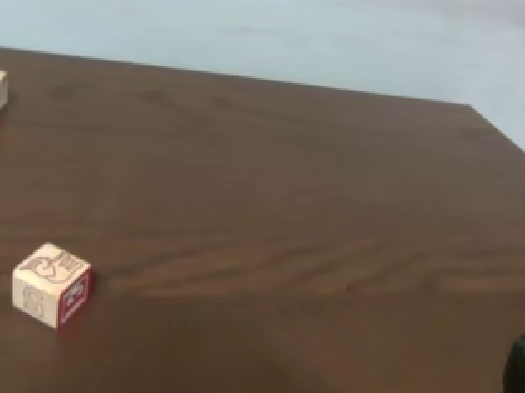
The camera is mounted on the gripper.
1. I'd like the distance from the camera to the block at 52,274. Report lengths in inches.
About 11.3 inches from the camera.
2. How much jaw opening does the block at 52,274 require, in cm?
Close to 4.2 centimetres.
